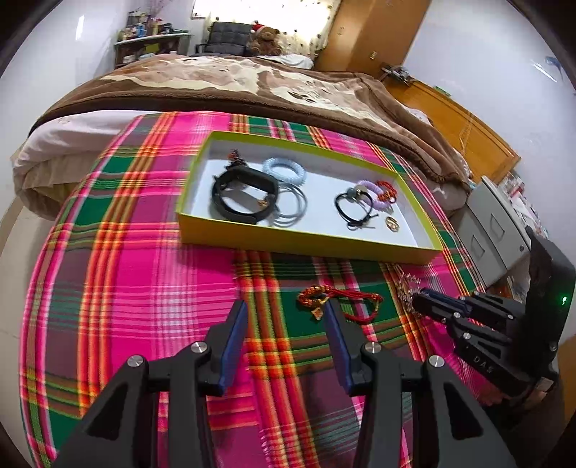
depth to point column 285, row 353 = 14.0 centimeters
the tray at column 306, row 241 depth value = 17.6 centimeters
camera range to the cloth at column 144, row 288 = 13.6 centimeters
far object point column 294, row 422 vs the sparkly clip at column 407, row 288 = the sparkly clip at column 407, row 288
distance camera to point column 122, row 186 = 18.2 centimeters
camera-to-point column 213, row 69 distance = 74.9 centimeters
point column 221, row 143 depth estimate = 24.1 centimeters
